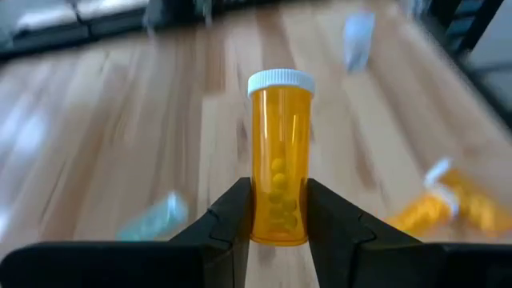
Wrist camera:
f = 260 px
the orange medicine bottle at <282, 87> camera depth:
3.7 in
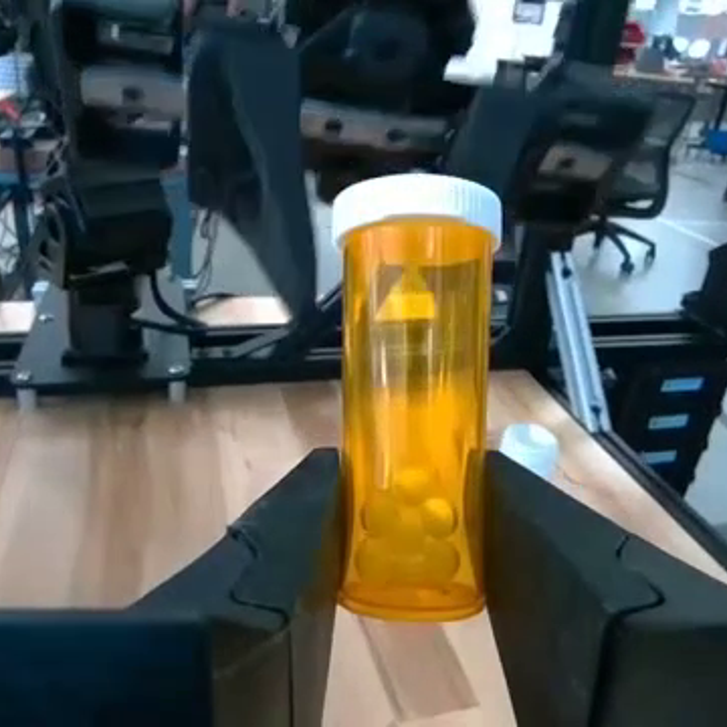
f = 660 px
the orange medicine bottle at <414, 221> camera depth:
3.7 in
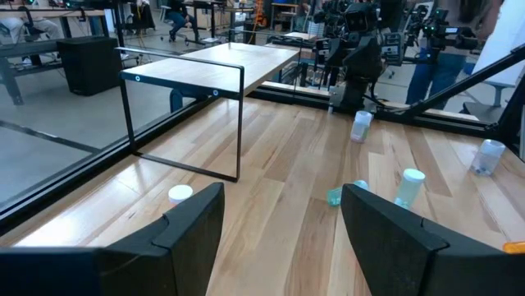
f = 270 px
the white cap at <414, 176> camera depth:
13.9 in
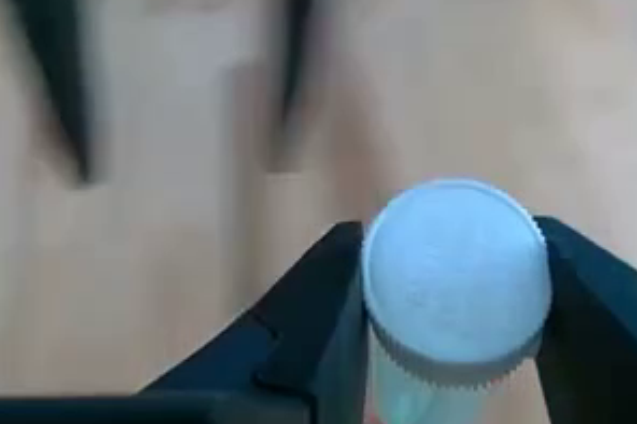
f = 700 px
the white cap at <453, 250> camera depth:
3.5 in
